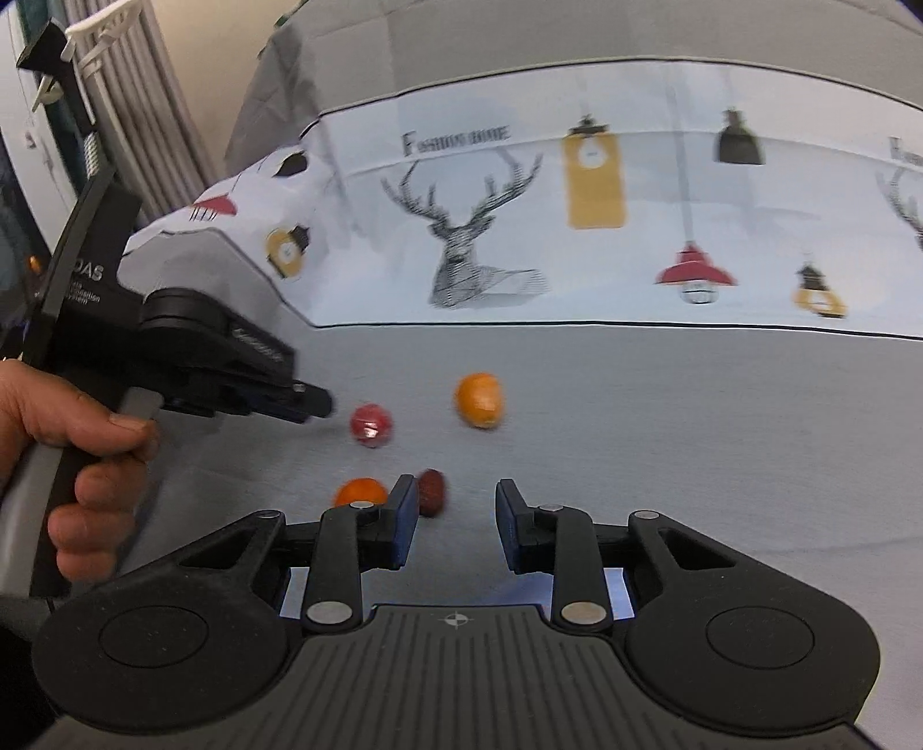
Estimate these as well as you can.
Q1. I'd like the distance from the camera to the red fruit located at [370, 426].
A1. around 309 millimetres

Q2. What's the actual width across the red fruit located at [370, 426]?
A2. around 32 millimetres

Q3. How about the orange located at [479, 394], does it exceed 19 millimetres across?
A3. yes

